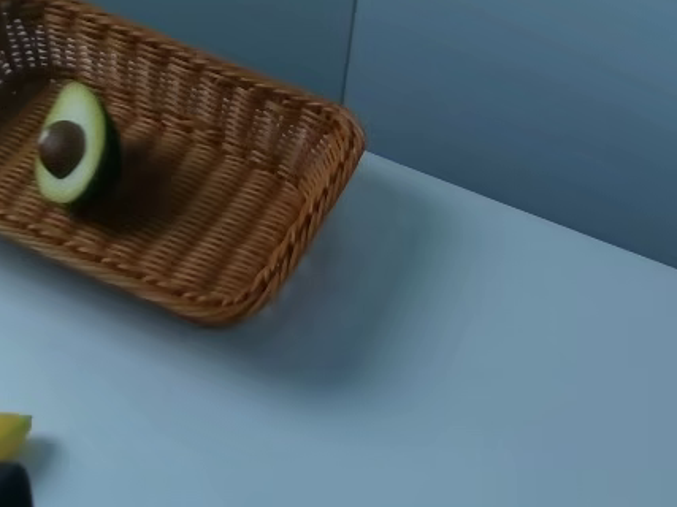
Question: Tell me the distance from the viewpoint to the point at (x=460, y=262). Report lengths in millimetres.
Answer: 677

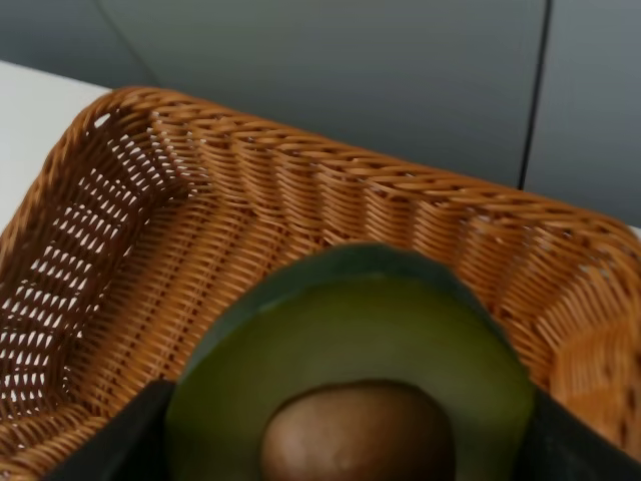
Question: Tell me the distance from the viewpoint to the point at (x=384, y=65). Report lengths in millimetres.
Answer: 411

